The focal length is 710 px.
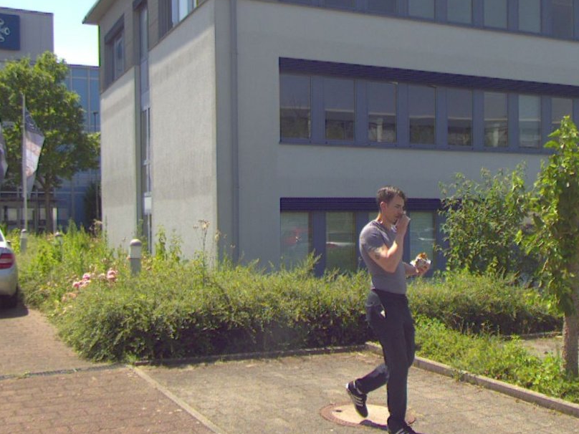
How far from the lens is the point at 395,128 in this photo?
1841 centimetres

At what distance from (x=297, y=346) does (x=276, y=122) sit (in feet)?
30.7

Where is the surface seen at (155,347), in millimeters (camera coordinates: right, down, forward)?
(-1382, 1297, 7265)

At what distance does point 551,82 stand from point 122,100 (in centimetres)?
1382

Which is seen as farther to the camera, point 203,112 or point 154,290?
point 203,112

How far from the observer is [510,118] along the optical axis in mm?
20163

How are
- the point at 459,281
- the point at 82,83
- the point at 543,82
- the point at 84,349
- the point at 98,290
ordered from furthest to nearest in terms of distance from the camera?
the point at 82,83
the point at 543,82
the point at 459,281
the point at 98,290
the point at 84,349

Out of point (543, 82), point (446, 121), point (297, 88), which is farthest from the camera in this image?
point (543, 82)

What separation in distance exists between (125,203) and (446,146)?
11260mm

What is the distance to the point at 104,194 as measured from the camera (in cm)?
2750

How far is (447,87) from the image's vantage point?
19.1m

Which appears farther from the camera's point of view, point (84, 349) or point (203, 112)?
point (203, 112)

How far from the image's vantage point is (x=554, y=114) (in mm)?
23725

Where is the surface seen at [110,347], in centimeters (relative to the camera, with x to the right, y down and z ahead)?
(-186, 130, 727)

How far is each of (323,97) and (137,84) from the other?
806cm

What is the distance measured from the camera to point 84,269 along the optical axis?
10.5 meters

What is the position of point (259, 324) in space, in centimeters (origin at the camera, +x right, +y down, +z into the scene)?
(-34, 117, 801)

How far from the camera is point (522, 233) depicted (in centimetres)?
632

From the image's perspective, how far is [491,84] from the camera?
19.7 metres

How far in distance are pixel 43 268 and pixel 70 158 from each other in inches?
1156

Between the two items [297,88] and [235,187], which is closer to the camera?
[235,187]

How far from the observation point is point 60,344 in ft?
26.1

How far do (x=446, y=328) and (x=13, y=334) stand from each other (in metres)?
5.26
